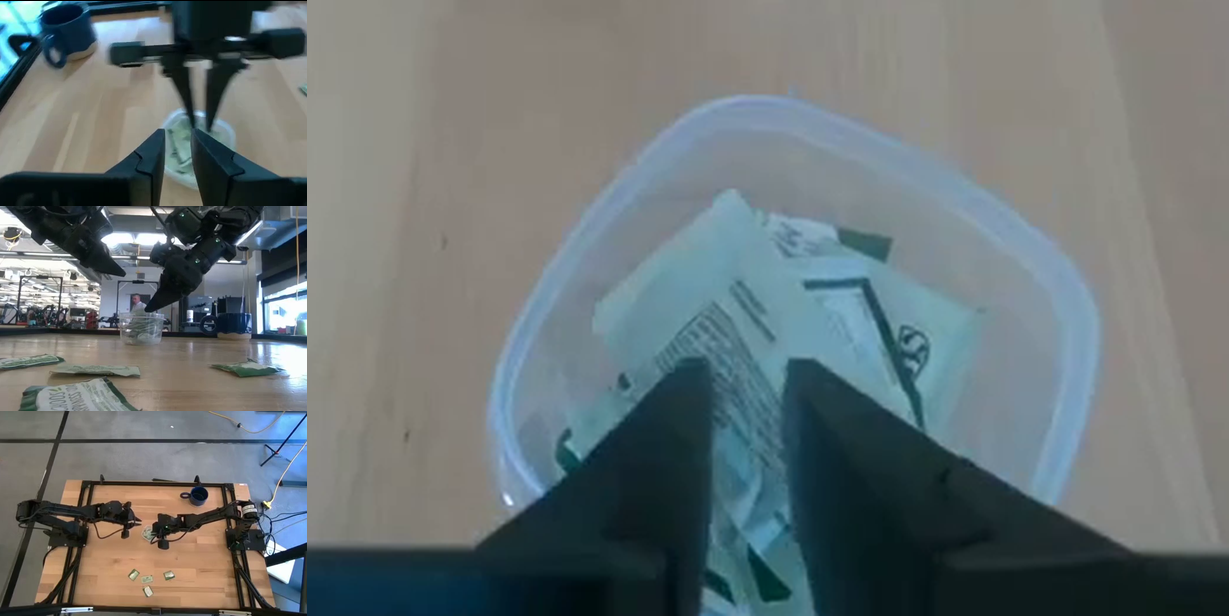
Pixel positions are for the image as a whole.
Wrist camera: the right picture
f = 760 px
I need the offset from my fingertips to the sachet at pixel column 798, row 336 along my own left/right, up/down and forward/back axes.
right 1.1 cm, up 0.1 cm, forward 2.5 cm
